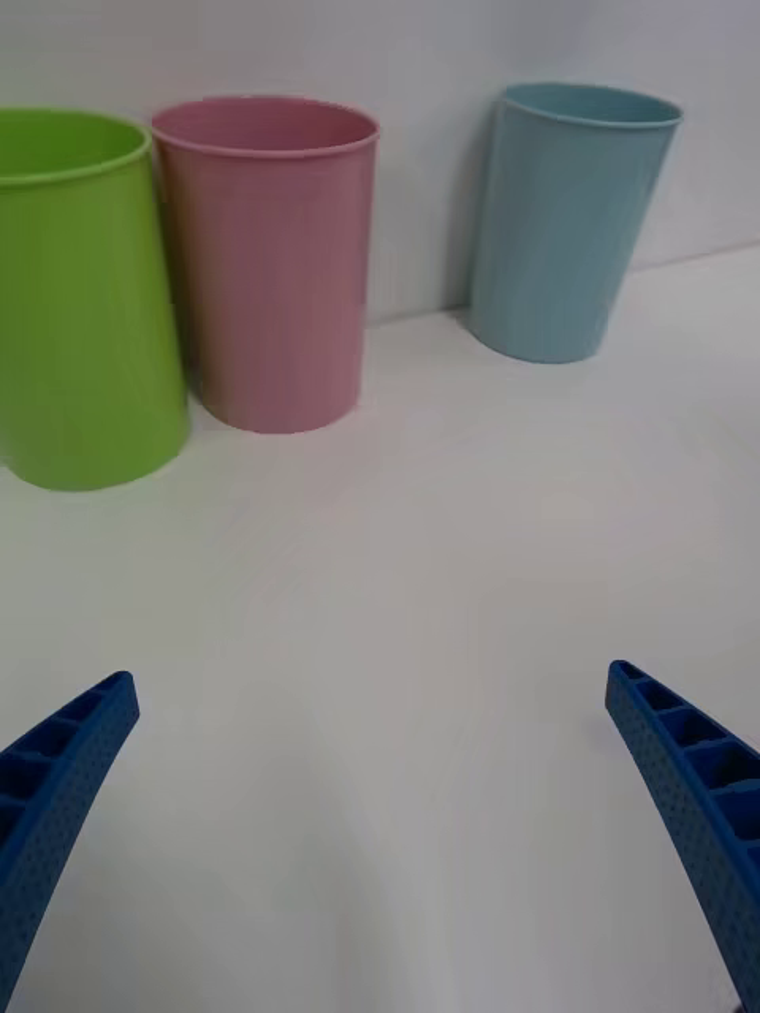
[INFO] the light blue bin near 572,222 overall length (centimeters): 27.1
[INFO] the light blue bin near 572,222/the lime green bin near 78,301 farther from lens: light blue bin
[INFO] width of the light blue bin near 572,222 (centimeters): 15.5
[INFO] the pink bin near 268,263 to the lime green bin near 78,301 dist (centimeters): 12.9
